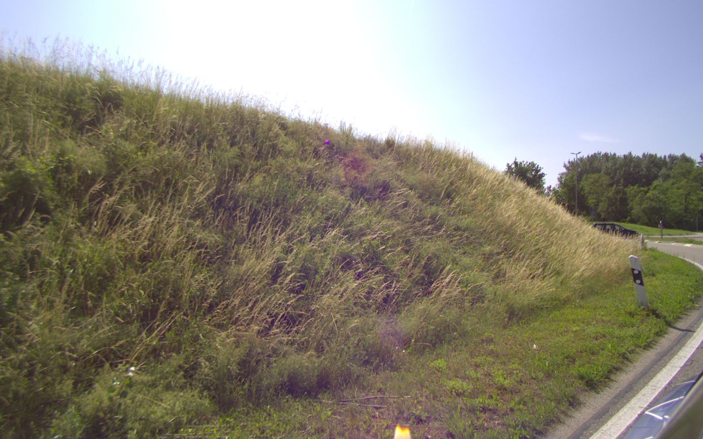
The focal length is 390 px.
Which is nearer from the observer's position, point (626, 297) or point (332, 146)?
point (626, 297)

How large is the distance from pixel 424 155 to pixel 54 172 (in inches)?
493

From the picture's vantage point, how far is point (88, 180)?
576cm

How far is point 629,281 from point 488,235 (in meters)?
4.44

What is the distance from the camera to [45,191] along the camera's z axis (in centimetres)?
488

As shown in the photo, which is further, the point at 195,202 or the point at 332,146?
the point at 332,146

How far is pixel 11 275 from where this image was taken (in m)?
3.90

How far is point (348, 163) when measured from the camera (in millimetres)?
11086

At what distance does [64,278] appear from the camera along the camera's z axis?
4271mm

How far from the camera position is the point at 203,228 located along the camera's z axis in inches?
233

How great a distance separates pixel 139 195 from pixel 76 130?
2.23 m

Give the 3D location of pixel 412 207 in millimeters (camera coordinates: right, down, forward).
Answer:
(1543, -293, 9938)

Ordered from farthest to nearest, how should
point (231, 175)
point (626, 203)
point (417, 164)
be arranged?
point (626, 203), point (417, 164), point (231, 175)

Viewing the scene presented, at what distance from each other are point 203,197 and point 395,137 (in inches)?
412

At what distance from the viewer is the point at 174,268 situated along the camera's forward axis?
4.76 meters

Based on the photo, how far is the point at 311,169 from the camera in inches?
371

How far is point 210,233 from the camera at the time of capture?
5823 millimetres

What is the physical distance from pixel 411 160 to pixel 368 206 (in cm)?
536

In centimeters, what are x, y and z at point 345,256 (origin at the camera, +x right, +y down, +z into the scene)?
(-11, 65, 713)

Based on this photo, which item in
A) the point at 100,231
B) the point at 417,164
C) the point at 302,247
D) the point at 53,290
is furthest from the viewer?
the point at 417,164

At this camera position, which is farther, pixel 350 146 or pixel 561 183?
pixel 561 183

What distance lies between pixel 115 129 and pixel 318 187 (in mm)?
4329

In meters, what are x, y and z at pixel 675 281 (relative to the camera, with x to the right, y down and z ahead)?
(7.90, 1.46, 9.74)
